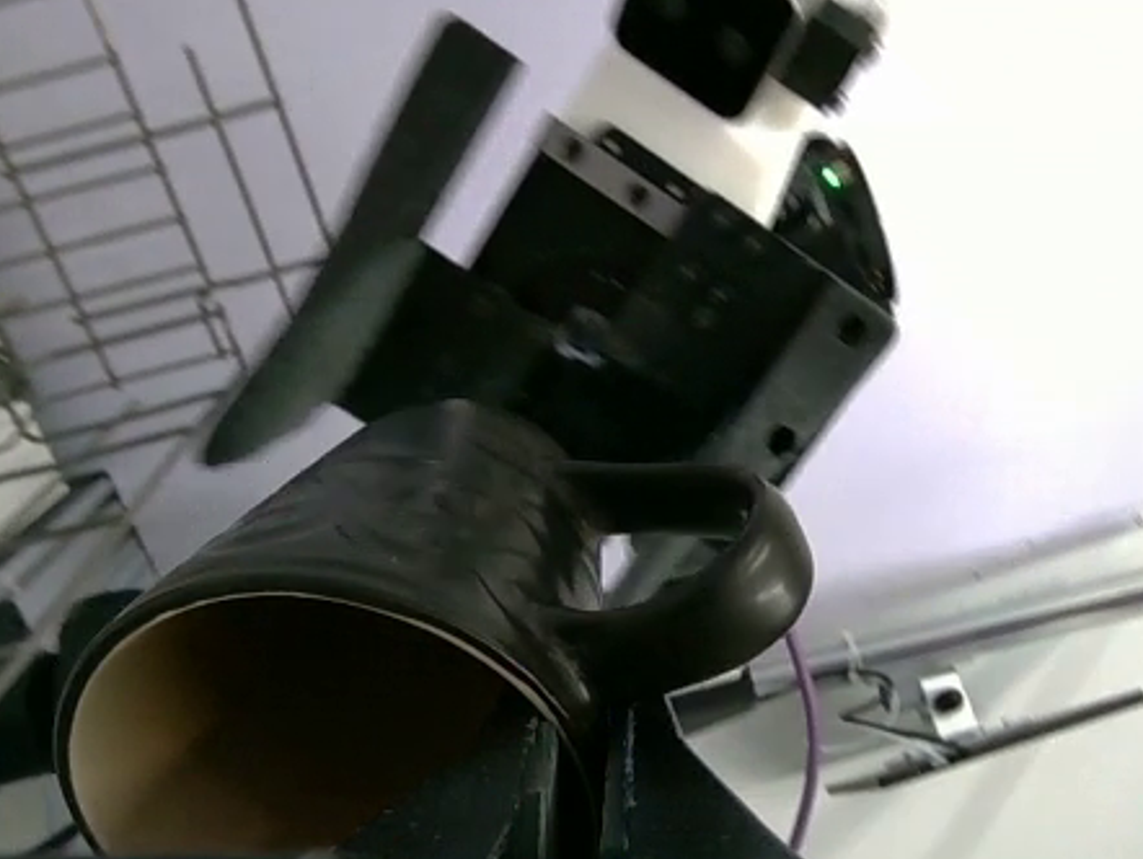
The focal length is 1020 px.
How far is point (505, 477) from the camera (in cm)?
15.1
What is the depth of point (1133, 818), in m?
1.100
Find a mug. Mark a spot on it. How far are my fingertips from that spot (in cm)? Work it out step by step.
Where the fingertips would meet: at (597, 673), depth ≈ 14.9 cm
Mug: at (327, 655), depth ≈ 16.6 cm
Forward = object depth - fingertip depth = 16.6 - 14.9 = 1.7 cm
Right of the fingertips ≈ -4.5 cm
Down from the fingertips ≈ -0.1 cm
Total distance = √(forward² + right² + down²) = √(1.7² + (-4.5)² + (-0.1)²) = 4.8 cm
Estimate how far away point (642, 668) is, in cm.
12.1
